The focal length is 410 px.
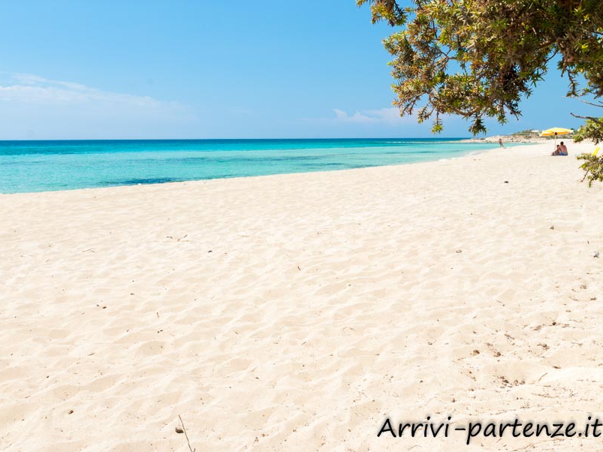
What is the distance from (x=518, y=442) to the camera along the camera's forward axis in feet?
7.37

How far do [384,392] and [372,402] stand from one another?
6.0 inches

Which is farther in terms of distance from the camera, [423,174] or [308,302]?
[423,174]

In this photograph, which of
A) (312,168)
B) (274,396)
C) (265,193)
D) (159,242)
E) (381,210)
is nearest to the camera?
(274,396)

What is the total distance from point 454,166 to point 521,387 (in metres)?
19.6

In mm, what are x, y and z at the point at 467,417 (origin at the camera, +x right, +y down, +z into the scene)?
(1039, 1195, 2554)

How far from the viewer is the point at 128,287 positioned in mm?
5168

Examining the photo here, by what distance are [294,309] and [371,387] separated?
156cm

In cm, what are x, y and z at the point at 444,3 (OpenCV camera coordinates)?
(88, -137, 252)

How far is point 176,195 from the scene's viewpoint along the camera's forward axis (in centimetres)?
1295

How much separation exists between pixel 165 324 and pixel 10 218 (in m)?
7.71

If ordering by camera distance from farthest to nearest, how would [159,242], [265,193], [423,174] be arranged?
[423,174], [265,193], [159,242]

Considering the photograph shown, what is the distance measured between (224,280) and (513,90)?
3.99m

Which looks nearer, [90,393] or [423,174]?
[90,393]

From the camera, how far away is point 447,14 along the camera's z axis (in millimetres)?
2456

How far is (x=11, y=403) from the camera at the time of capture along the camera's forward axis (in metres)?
3.01

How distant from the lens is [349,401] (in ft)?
9.48

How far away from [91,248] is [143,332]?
144 inches

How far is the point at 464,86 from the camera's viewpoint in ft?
8.46

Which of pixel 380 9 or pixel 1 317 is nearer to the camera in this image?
pixel 380 9

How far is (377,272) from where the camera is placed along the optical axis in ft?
17.6

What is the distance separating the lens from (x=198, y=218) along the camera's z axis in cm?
918

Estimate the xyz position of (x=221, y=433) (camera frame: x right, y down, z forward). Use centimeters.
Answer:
(-52, 134, 266)
